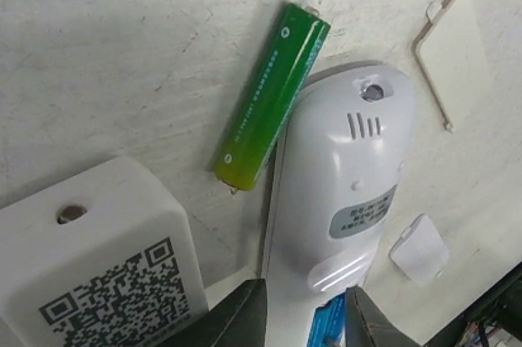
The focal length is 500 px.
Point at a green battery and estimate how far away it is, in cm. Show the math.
Pixel: (288, 60)
Edges: (229, 183), (309, 13)
Apparent size = √((309 − 229)² + (183 − 13)²) = 188 px
Physical size ≈ 4.2 cm
Distance = focal length × physical size / apparent size = 500 × 4.2 / 188 = 11.2 cm
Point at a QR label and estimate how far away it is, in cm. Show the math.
Pixel: (115, 314)
Edges: (62, 345), (180, 280)
Apparent size = √((180 − 62)² + (345 − 280)²) = 135 px
Physical size ≈ 2.5 cm
Distance = focal length × physical size / apparent size = 500 × 2.5 / 135 = 9.3 cm
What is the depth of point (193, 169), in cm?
11.8
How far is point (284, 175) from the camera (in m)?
0.13
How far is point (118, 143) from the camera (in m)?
0.10
